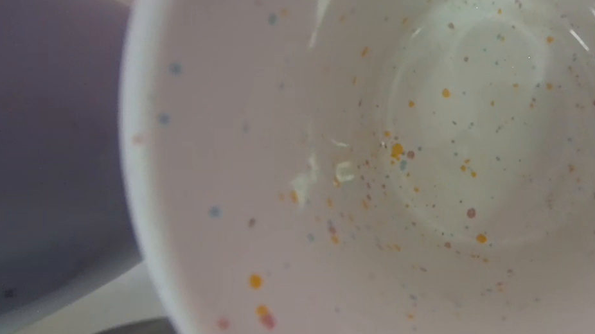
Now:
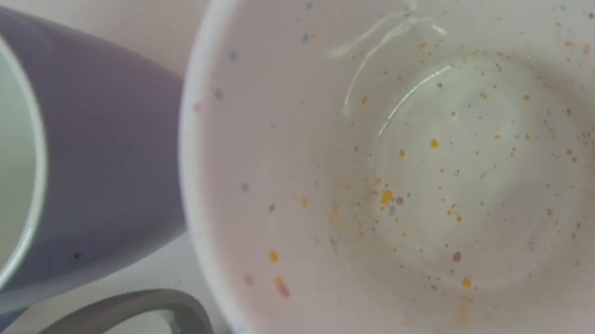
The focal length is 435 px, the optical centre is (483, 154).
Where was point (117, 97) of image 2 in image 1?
[53, 51]
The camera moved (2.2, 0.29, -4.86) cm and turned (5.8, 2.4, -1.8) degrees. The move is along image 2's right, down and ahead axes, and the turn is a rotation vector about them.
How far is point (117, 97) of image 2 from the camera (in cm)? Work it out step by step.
Same point in image 1: (53, 51)
Lens distortion: small
With the camera's turn undone = (53, 51) rotated by (-5.8, -2.4, 1.8) degrees = (28, 79)
Disparity in x = 28 − 117 = -89 px
Pixels from centre = 28 − 483 = -455 px
Depth = (focal length × move right − pixels from centre × move ahead) ÷ disparity = (435 × 2.2 − (-455) × (-4.86)) ÷ (-89) = (957 − 2211.3) ÷ (-89) = -1254.3 ÷ (-89) = 14.1 cm
